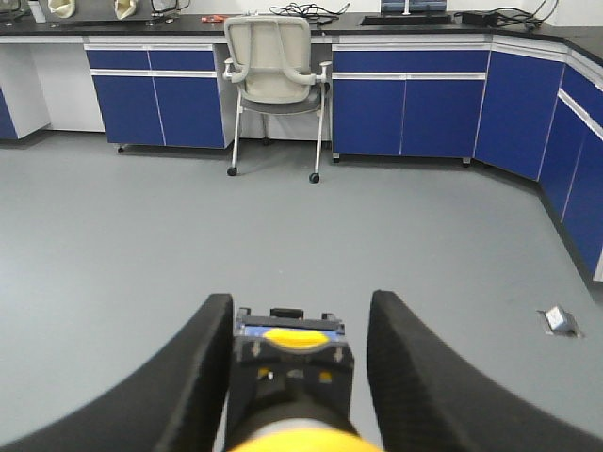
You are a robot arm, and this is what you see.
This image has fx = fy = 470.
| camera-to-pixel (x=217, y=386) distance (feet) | 0.3 |
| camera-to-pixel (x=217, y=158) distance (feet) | 9.7 |
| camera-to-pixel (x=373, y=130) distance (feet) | 8.8 |
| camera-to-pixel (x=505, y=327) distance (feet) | 5.2 |
